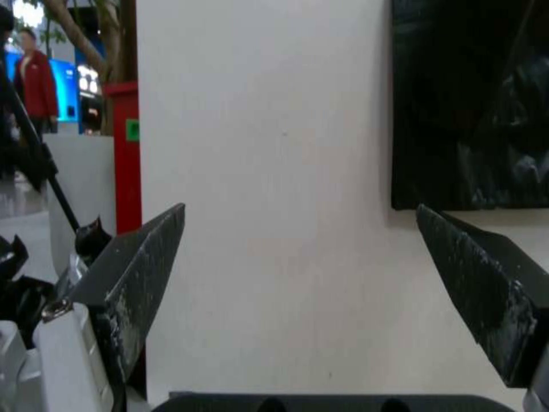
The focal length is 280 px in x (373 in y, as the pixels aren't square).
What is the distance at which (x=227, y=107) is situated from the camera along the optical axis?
1.573 ft

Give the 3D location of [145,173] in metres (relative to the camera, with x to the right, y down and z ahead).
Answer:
(-0.242, -0.049, 0.521)

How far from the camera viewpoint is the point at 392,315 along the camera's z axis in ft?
1.524

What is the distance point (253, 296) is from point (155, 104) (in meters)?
0.315

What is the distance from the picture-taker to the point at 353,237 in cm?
46.1

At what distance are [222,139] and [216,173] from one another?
0.151 feet

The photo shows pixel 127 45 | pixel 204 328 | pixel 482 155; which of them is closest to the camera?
pixel 482 155

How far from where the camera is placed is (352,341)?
1.572ft

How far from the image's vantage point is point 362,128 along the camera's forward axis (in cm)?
44.1

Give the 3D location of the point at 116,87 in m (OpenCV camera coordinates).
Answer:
(-0.362, -0.208, 0.636)

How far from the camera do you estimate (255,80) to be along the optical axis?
466 millimetres

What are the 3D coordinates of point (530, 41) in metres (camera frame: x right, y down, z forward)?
(0.346, -0.170, 0.375)

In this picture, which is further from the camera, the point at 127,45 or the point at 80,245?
the point at 127,45

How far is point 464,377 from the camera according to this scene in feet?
1.499

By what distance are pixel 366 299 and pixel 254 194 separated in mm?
231

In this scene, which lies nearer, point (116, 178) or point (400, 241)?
point (400, 241)

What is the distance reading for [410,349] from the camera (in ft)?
1.527

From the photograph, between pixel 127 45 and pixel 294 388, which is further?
pixel 127 45

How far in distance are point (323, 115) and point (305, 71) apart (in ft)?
0.196

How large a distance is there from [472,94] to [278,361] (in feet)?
1.443

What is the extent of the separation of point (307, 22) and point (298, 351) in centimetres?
41.5

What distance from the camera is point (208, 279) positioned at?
514 mm

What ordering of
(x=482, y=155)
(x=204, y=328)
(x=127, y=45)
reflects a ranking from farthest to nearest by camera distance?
1. (x=127, y=45)
2. (x=204, y=328)
3. (x=482, y=155)
